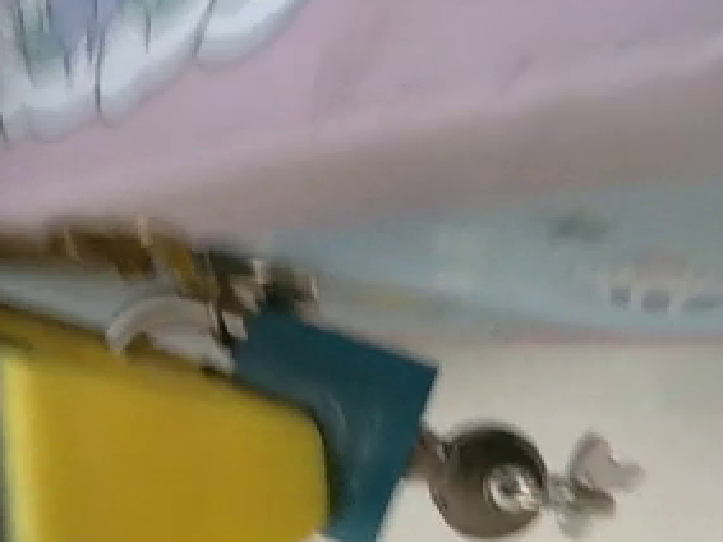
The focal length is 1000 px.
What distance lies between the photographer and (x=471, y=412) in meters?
0.19

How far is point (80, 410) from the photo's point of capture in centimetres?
10.4

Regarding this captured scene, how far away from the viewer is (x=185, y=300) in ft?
0.41

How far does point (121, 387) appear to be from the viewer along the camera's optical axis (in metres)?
0.11

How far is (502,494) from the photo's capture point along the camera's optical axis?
12.3 cm

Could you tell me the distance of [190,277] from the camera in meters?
0.12

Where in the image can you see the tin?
(606, 24)

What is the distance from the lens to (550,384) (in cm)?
18.3

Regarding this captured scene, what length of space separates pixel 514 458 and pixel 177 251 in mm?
48

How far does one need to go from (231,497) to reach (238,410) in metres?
0.01

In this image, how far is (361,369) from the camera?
120 mm

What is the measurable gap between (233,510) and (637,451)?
0.277 feet

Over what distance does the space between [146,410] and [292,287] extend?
2.5 centimetres

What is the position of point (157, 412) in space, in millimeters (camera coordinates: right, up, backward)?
(-23, -16, -109)

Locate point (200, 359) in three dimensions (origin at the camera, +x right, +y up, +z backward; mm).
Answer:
(-21, -11, -128)
